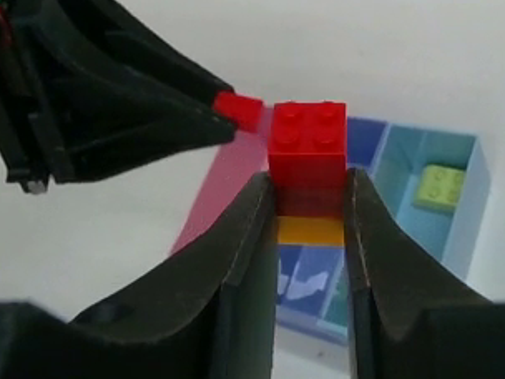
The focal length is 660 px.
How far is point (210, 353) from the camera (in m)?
0.064
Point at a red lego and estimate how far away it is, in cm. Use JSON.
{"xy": [309, 133], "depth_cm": 13.6}
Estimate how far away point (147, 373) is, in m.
0.048
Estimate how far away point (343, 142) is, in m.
0.135
